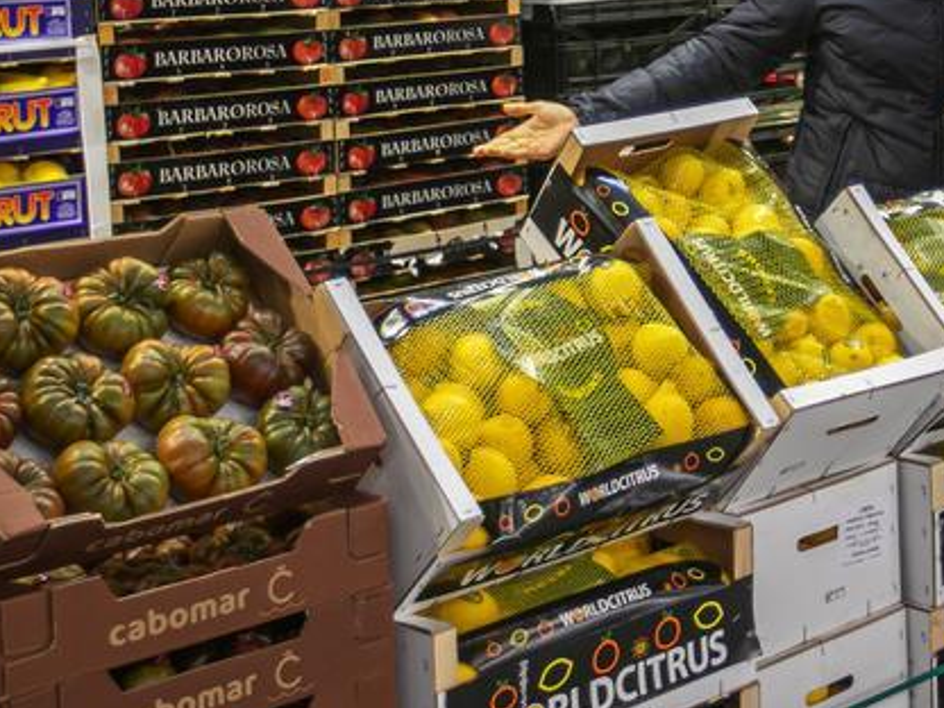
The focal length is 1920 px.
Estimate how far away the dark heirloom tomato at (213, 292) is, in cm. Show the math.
Edge pixels: (212, 252), (211, 341)
Real size ≈ 11.3 cm
Size in the image = sqrt((212 - 211)^2 + (341 - 252)^2) = 89 px
Distance = focal length * real size / size in the image = 1920 * 11.3 / 89 = 243.8 cm
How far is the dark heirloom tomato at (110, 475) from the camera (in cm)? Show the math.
Edge pixels: (53, 480), (169, 480)
Real size ≈ 12.7 cm
Size in the image = 169 - 53 = 116 px
Distance = focal length * real size / size in the image = 1920 * 12.7 / 116 = 210.2 cm
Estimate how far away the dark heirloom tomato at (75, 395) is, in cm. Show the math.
Edge pixels: (18, 401), (133, 401)
Real size ≈ 13.2 cm
Size in the image = 133 - 18 = 115 px
Distance = focal length * real size / size in the image = 1920 * 13.2 / 115 = 220.4 cm
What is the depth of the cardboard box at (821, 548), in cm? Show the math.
Edge pixels: (893, 463), (761, 655)
Real size ≈ 33.3 cm
Size in the image = sqrt((893 - 761)^2 + (655 - 463)^2) = 233 px
Distance = focal length * real size / size in the image = 1920 * 33.3 / 233 = 274.4 cm
